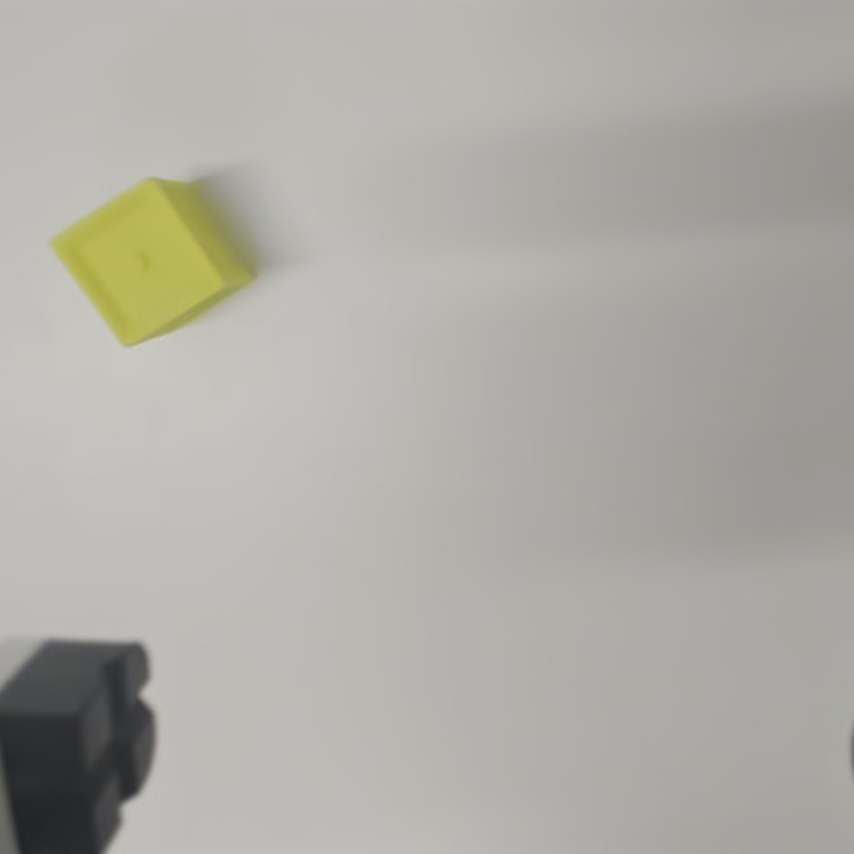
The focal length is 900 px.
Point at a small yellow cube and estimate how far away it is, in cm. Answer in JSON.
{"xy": [152, 260], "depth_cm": 39.5}
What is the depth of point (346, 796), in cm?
50.9
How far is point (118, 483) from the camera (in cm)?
46.7
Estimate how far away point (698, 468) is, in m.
0.473
